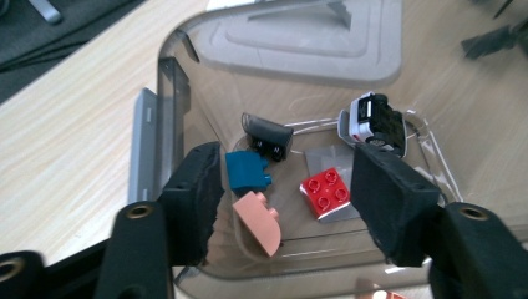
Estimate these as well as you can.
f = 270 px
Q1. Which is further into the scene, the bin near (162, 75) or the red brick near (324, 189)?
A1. The red brick sits farther back.

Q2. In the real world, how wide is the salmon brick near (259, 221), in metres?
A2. Just about 0.023 metres.

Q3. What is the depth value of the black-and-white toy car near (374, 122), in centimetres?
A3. About 21.1 centimetres from the camera.

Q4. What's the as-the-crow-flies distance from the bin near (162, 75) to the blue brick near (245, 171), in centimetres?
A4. The distance is about 10.4 centimetres.

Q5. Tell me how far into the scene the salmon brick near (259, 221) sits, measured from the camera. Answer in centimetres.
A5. The salmon brick near (259, 221) sits about 20.4 centimetres away.

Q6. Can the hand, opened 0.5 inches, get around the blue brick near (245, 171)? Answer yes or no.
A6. No.

